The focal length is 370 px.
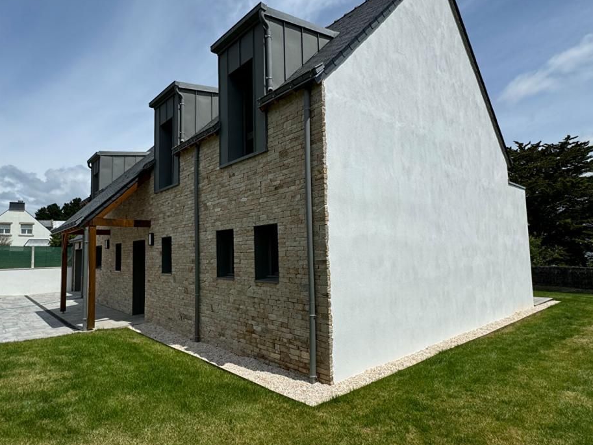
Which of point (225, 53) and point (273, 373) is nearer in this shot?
point (273, 373)

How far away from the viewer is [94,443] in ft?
13.7

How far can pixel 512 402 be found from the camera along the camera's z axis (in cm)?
535

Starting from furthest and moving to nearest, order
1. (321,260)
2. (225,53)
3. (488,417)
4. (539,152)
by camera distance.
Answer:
(539,152) > (225,53) > (321,260) > (488,417)

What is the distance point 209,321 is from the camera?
8.60m

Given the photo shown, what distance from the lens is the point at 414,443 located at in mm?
4232

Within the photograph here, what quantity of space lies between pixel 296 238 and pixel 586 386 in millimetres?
5103

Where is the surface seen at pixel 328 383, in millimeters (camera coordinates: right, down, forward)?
(500, 2589, 5933)

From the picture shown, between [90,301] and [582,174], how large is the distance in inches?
1434

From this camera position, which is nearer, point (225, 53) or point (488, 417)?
point (488, 417)

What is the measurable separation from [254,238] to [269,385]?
2751mm

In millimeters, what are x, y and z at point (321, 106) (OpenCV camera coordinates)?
(413, -1943, 6214)

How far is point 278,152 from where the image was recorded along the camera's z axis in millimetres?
6909

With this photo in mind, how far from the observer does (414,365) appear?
22.9 ft

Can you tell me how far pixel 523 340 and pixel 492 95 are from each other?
7590mm

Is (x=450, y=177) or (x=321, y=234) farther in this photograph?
(x=450, y=177)

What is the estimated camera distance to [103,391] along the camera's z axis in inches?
225

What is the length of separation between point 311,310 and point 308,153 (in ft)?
8.59

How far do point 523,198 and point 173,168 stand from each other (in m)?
12.1

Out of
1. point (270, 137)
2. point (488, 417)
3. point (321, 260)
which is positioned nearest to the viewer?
point (488, 417)

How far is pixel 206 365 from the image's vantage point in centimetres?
700

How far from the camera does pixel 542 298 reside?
51.7ft

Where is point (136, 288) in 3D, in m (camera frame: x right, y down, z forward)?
(-5.69, 2.34, 12.78)
